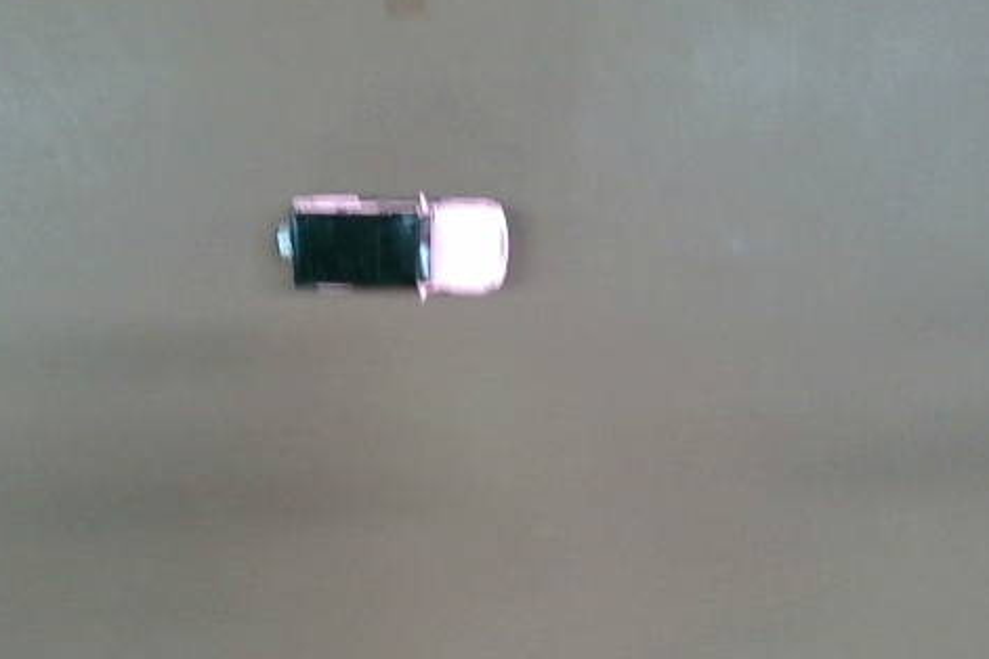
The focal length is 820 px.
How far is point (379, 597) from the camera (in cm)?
57.1
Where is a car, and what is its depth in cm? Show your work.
Location: (343, 240)
Edges: (277, 243), (506, 248)
Apparent span = √((506 − 277)² + (248 − 243)²) = 229 px
Real span ≈ 13.2 cm
Distance = focal length × real span / apparent span = 820 × 13.2 / 229 = 47.3 cm
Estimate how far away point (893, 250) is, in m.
0.487
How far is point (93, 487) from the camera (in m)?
0.551
